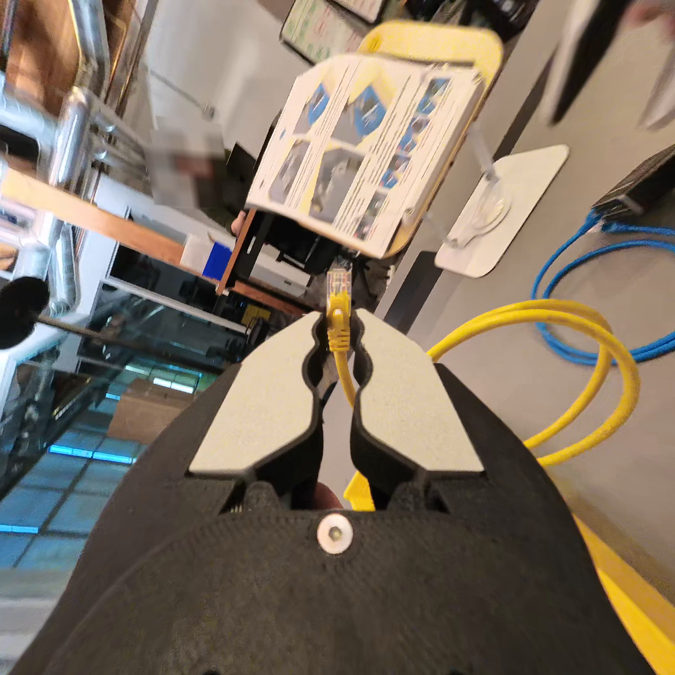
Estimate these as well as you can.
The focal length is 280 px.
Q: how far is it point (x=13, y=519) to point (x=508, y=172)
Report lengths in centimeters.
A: Roughly 657.6cm.
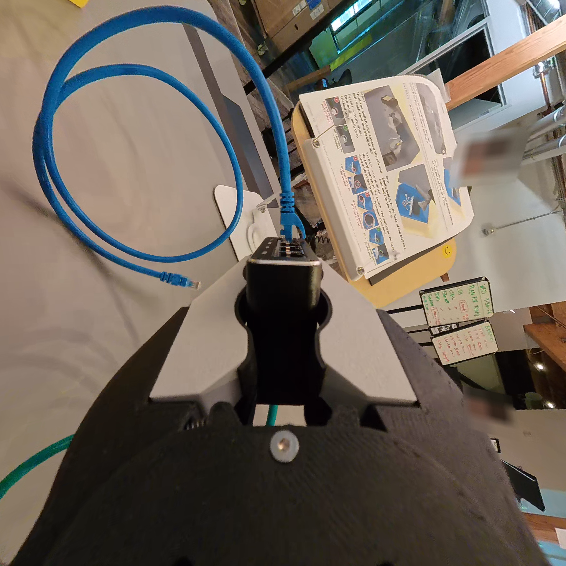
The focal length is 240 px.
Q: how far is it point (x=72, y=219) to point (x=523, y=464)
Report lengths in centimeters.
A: Roughly 777.8cm.
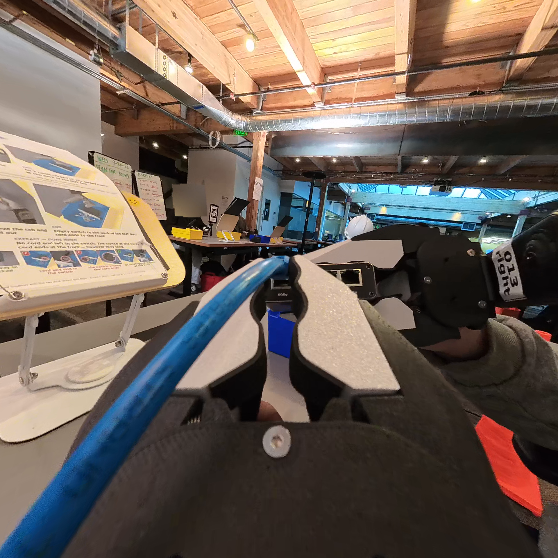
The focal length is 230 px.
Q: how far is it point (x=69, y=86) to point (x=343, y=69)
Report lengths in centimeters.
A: Roughly 409.1cm.
